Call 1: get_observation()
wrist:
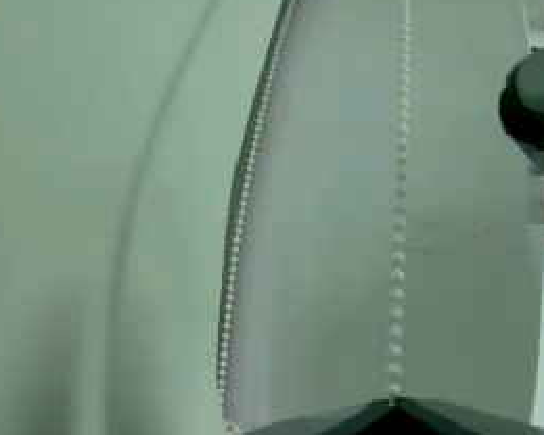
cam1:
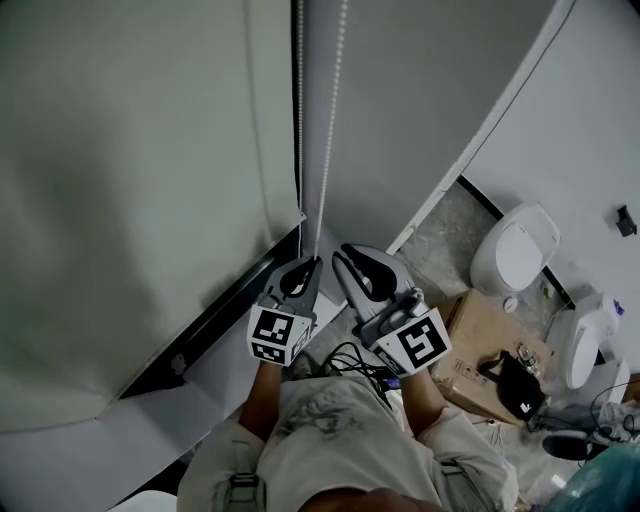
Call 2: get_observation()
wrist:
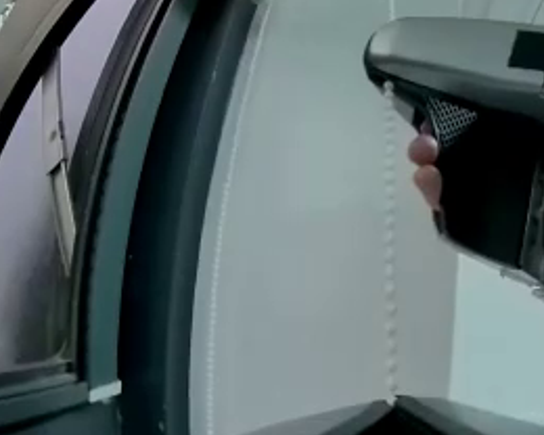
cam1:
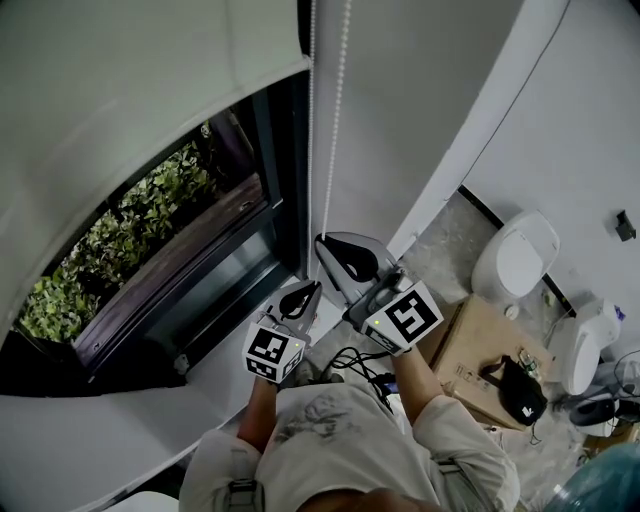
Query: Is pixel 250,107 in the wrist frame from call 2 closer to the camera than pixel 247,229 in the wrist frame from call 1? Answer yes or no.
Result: no
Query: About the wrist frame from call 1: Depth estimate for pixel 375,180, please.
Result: 20.0 centimetres
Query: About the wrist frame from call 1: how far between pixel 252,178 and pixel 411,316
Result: 15.0 centimetres
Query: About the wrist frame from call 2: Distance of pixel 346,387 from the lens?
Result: 22.0 centimetres
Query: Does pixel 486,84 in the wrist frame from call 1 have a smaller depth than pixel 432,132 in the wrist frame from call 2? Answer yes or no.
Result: no
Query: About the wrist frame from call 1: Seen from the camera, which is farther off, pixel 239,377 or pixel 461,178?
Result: pixel 239,377
